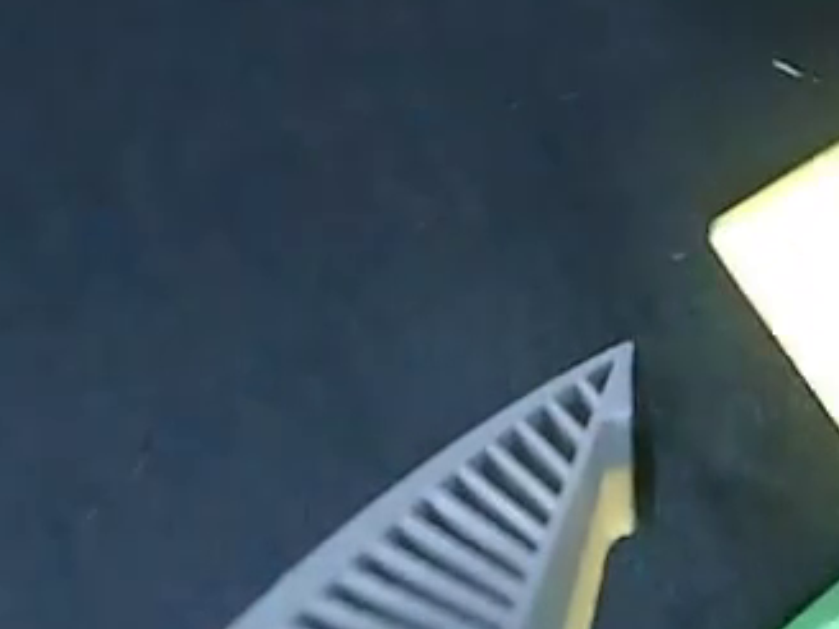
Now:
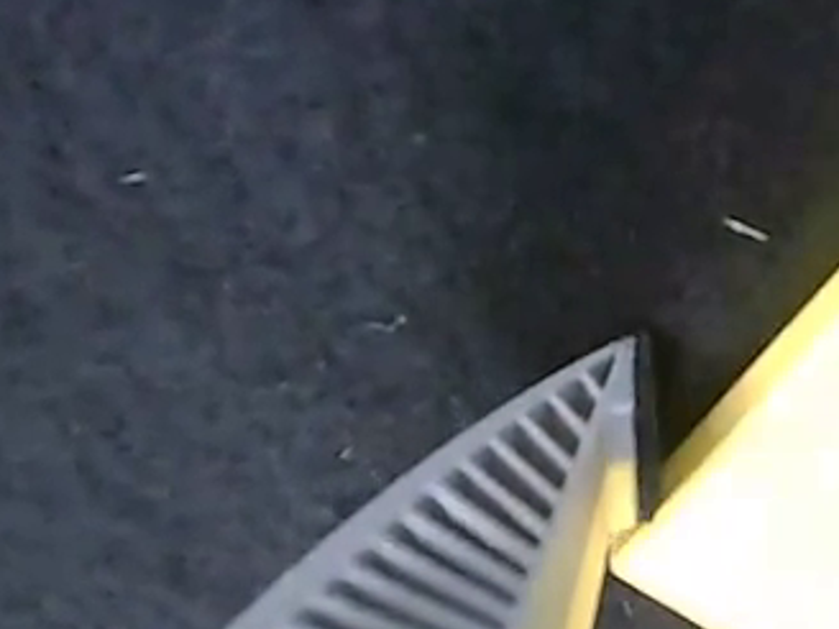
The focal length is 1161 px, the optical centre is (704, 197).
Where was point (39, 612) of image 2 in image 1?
[256, 286]
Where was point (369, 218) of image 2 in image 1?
[548, 25]
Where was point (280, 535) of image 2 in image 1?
[437, 251]
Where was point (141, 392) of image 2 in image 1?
[371, 127]
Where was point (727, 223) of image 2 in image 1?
[779, 66]
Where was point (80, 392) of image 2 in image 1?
[330, 121]
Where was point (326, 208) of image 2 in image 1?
[521, 14]
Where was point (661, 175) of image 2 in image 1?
[741, 23]
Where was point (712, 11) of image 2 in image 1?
out of view
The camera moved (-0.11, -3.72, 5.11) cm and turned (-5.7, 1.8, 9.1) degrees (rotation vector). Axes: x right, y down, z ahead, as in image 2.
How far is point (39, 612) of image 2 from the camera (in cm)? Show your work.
In image 1: (256, 286)
Lens distortion: small
Without the rotation = (256, 286) rotated by (5.7, -1.8, -9.1) degrees = (227, 244)
Shift in y = 244 - 612 = -368 px
Pixels from centre = 244 - 197 = 47 px
Depth = (focal length · move down - pixels from centre · move ahead) / shift = (1161 · (-3.72) - 47 · 5.11) / (-368) = (-4318.92 - 240.17) / (-368) = -4559.09 / (-368) = 12.4 cm
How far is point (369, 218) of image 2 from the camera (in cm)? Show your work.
In image 1: (548, 25)
Lens distortion: small
Without the rotation = (548, 25) rotated by (5.7, -1.8, -9.1) degrees = (472, -65)
Shift in y = -65 - 218 = -283 px
Pixels from centre = -65 - 197 = -262 px
Depth = (focal length · move down - pixels from centre · move ahead) / shift = (1161 · (-3.72) - (-262) · 5.11) / (-283) = (-4318.92 - (-1338.82)) / (-283) = -2980.1 / (-283) = 10.5 cm
